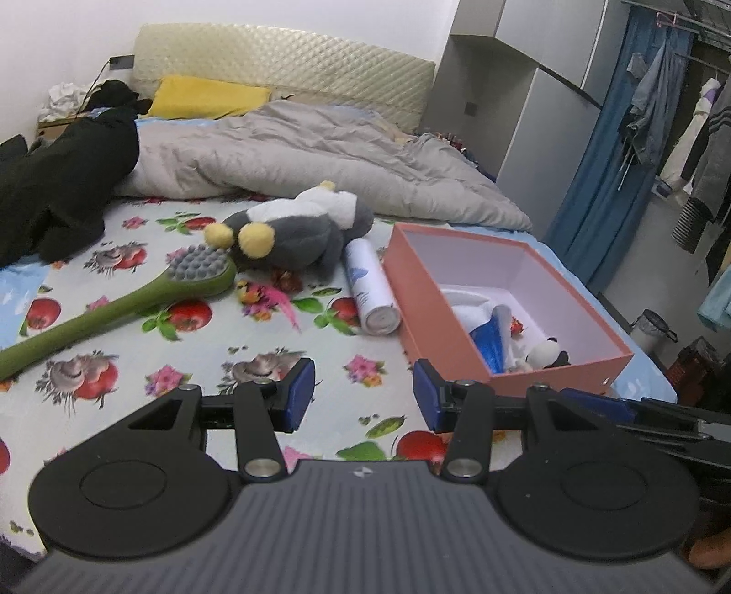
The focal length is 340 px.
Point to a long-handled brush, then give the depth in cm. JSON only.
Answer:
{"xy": [137, 302], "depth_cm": 40.0}

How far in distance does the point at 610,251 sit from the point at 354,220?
220.7 cm

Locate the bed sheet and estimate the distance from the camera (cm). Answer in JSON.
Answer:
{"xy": [137, 361], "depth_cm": 34.9}

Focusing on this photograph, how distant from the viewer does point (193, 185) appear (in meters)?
0.690

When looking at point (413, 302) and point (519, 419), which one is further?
point (413, 302)

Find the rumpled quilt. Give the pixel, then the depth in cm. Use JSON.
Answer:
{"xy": [293, 151], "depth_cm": 79.7}

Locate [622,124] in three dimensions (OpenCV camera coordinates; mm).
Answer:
(1520, -951, 1407)

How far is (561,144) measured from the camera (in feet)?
6.278

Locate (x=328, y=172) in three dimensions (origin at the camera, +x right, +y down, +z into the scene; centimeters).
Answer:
(-8.7, -27.1, 78.4)

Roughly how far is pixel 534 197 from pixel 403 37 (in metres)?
1.405

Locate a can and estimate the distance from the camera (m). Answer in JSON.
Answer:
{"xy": [372, 292], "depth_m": 0.503}

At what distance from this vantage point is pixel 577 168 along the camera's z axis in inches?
82.02

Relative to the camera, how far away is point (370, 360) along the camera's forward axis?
461mm

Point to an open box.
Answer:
(562, 361)

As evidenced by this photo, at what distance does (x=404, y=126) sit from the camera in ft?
6.596

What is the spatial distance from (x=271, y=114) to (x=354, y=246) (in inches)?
33.27

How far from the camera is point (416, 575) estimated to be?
35 mm

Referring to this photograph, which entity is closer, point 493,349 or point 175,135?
point 493,349

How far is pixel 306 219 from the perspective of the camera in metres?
0.508

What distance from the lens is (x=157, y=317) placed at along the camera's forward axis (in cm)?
41.8

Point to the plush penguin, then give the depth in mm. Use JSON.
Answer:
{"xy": [297, 229], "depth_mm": 488}

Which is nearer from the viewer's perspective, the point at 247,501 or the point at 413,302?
the point at 247,501

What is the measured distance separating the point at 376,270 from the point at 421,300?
120 mm
